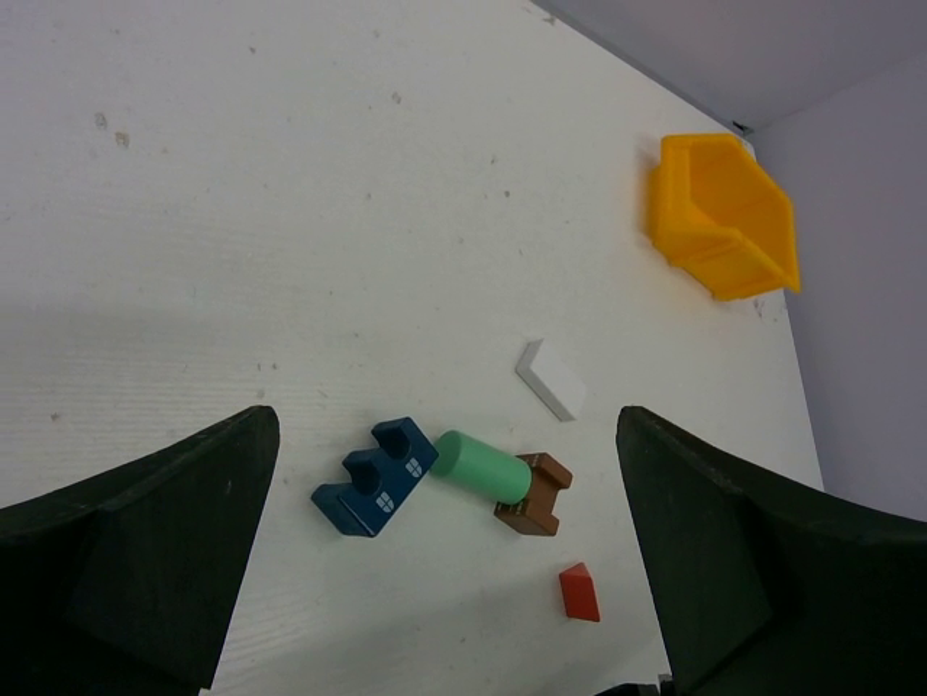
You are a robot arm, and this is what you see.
If a vertical line swept across the image from left to right, which would it hit last: the blue block @ x=384, y=471 or the brown block @ x=532, y=518?
Options: the blue block | the brown block
the brown block
If a box is put right beside the blue block @ x=384, y=471 on its right-hand side in the picture, is it horizontally closer to the brown block @ x=532, y=518 than the blue block @ x=384, y=471 is?
Options: no | yes
yes
